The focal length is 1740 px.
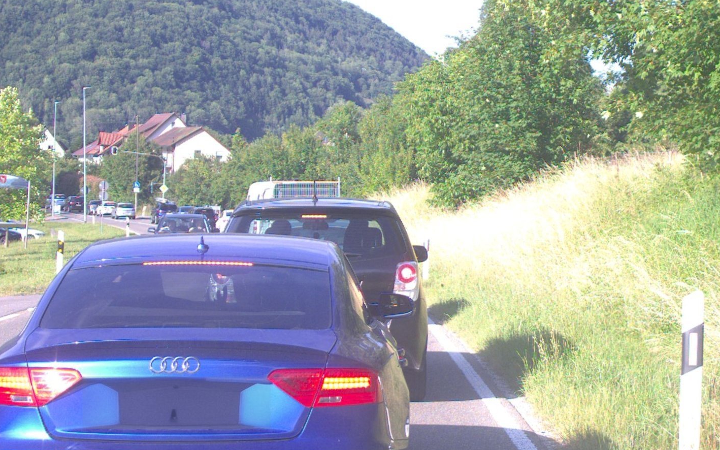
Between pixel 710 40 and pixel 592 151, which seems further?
pixel 592 151

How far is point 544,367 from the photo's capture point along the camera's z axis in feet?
49.3

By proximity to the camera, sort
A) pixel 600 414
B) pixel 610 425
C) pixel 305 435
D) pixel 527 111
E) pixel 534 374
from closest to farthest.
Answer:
pixel 305 435
pixel 610 425
pixel 600 414
pixel 534 374
pixel 527 111

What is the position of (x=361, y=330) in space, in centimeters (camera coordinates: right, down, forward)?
(0, 42, 687)

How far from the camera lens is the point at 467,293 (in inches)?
1101

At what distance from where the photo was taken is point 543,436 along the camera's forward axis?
11.9 meters

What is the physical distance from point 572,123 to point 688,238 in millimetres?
33175

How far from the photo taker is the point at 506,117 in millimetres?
57076

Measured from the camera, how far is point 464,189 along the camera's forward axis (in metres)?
64.9

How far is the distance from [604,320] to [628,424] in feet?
27.9

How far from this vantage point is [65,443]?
259 inches

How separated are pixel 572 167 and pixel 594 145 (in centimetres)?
235

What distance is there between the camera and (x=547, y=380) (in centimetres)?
1418

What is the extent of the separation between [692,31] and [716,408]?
18239 millimetres

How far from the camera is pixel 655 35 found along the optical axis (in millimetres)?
23165

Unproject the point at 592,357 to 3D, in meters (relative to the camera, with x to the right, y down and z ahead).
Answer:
(2.06, 1.17, 15.34)

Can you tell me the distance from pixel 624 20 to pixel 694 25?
4.25 ft

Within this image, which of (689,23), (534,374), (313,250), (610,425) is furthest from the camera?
(689,23)

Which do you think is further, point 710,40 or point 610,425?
point 710,40

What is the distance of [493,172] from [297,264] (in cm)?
5132

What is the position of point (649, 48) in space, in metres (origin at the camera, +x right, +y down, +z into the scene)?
(4.65, -2.81, 27.85)

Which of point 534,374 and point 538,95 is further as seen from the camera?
point 538,95

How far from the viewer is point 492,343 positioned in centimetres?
1939
